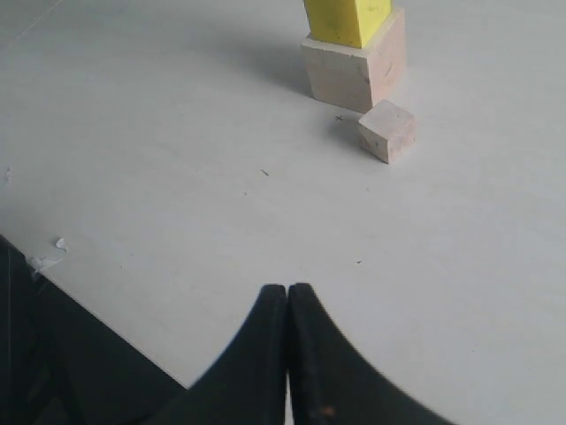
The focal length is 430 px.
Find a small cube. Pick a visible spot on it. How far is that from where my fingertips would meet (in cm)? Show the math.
Where the fingertips would meet: at (287, 318), depth ≈ 12.0 cm
Small cube: at (388, 130), depth ≈ 41.8 cm
Forward = object depth - fingertip depth = 41.8 - 12.0 = 29.8 cm
Right of the fingertips ≈ 10.1 cm
Down from the fingertips ≈ -9.6 cm
Total distance = √(forward² + right² + down²) = √(29.8² + 10.1² + (-9.6)²) = 32.9 cm
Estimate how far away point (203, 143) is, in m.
0.534
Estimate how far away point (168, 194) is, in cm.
50.3
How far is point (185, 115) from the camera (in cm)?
57.3
